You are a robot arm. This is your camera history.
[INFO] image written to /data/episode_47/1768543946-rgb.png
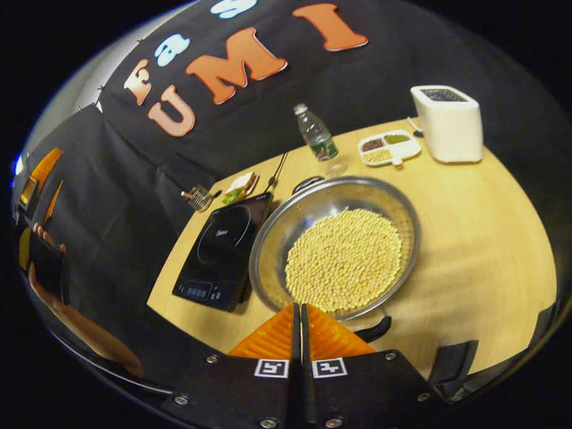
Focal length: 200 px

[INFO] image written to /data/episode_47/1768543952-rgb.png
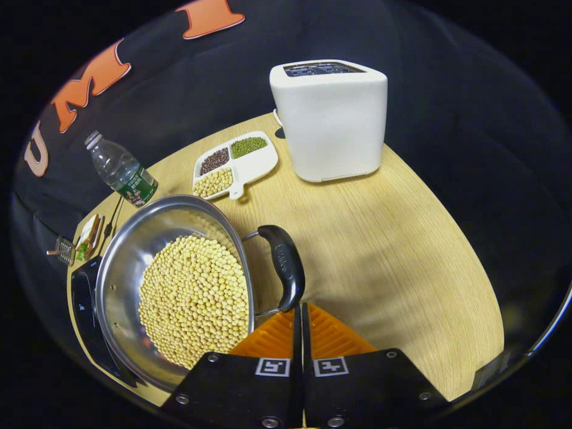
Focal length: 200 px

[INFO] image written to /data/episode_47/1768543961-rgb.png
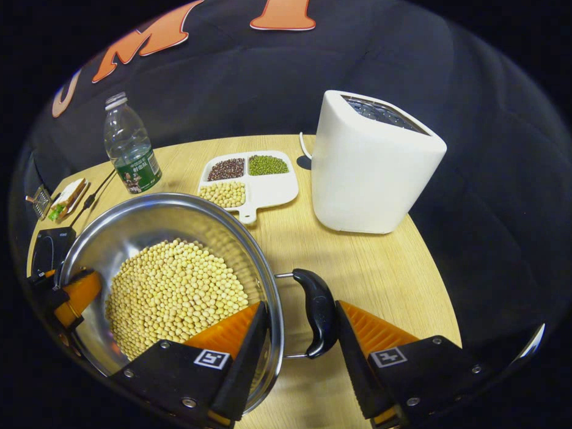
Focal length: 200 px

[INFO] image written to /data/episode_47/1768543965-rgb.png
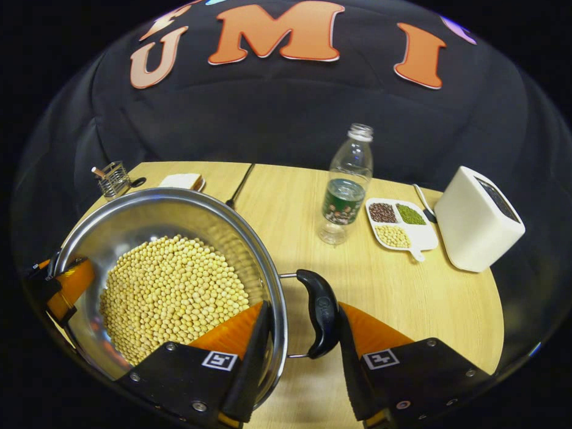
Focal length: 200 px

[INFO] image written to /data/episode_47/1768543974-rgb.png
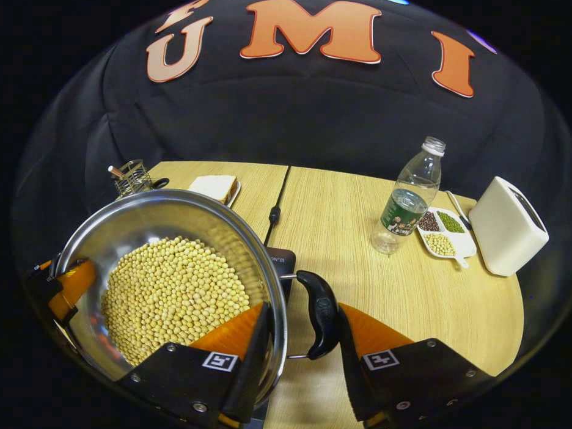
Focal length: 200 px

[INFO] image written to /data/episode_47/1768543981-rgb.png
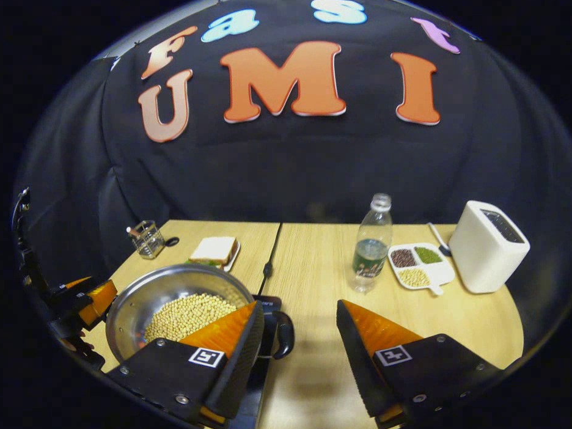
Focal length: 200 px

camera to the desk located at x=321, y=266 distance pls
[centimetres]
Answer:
approx. 45.6 cm
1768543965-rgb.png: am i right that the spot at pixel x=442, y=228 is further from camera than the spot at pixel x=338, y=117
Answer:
no
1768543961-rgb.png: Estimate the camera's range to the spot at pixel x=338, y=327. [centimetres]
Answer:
approx. 10.1 cm
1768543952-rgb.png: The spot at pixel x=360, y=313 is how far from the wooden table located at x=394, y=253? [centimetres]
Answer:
approx. 7.9 cm
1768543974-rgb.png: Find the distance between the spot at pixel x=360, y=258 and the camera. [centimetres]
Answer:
approx. 31.5 cm
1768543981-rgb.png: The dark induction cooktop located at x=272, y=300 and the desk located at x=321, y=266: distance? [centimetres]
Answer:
approx. 19.1 cm
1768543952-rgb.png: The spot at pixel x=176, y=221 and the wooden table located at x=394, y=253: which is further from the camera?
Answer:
the spot at pixel x=176, y=221
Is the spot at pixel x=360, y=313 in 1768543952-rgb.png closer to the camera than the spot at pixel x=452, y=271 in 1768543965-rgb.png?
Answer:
yes
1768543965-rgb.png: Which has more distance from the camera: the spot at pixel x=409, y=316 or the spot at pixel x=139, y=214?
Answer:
the spot at pixel x=409, y=316
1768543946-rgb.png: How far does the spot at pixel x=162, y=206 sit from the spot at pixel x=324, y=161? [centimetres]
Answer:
approx. 107.4 cm
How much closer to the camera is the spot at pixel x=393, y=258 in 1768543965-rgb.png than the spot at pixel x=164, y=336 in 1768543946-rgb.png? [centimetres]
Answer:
35.0 cm
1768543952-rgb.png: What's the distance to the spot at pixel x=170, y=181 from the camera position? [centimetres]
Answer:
approx. 40.1 cm
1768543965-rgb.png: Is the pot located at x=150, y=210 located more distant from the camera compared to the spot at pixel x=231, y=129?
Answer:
no
